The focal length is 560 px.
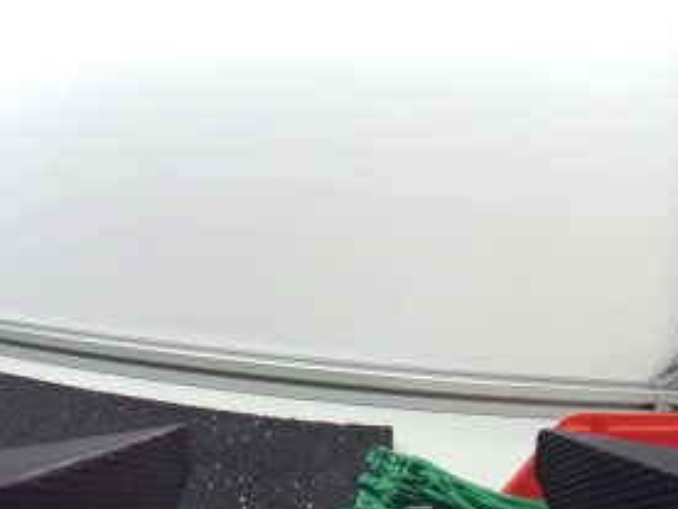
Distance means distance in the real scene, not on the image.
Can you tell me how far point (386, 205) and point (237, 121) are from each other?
0.641 ft

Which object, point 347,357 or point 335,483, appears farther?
point 347,357

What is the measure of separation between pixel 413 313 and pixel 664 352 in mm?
322

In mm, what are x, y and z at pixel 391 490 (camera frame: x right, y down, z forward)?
(26, 120, 266)

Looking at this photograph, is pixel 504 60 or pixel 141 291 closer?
pixel 504 60

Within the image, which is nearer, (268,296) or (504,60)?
(504,60)

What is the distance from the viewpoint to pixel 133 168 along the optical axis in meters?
0.639

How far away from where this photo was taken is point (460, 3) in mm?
576

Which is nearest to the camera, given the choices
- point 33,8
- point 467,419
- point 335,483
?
point 335,483

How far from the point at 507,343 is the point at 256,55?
439 mm

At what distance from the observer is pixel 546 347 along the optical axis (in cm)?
61.8

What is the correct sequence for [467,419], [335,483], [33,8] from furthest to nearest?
[33,8] → [467,419] → [335,483]

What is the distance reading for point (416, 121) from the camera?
601mm

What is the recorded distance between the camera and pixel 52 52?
62.8 centimetres

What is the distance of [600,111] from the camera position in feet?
1.889

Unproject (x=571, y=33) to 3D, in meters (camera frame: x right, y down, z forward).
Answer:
(0.260, -0.258, 0.566)

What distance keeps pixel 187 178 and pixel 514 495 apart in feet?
1.633

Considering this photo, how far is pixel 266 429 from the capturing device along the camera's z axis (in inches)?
19.43

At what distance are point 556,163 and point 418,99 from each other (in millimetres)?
170

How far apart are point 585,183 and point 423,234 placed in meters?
0.197

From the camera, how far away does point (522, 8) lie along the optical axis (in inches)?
22.39

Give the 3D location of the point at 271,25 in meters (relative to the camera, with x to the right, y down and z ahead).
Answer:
(-0.079, -0.262, 0.600)

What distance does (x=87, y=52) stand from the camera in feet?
2.048
